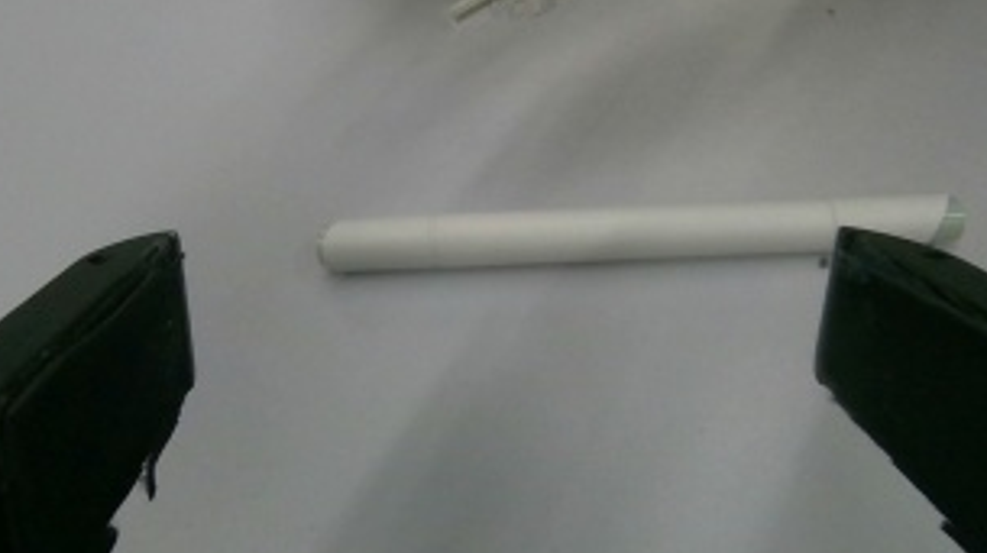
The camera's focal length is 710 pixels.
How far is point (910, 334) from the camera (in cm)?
7.4
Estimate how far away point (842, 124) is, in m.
0.182
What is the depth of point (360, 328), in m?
0.168
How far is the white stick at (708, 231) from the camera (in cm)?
16.0
